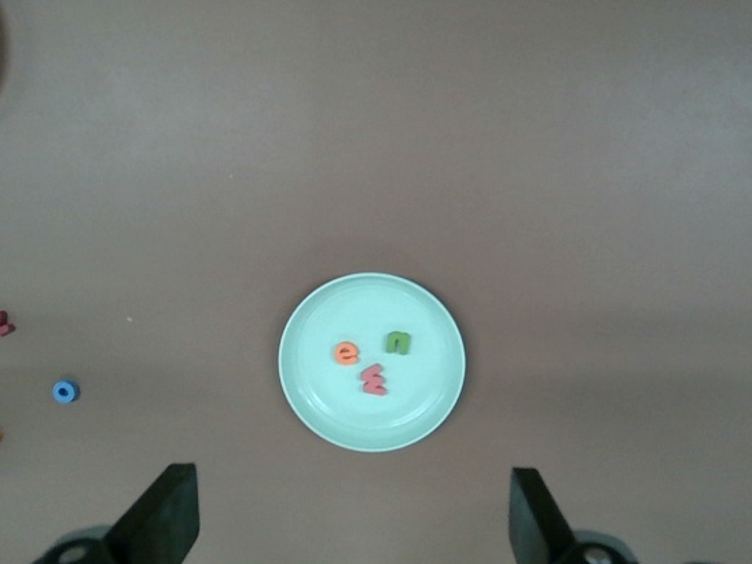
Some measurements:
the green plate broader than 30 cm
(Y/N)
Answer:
N.
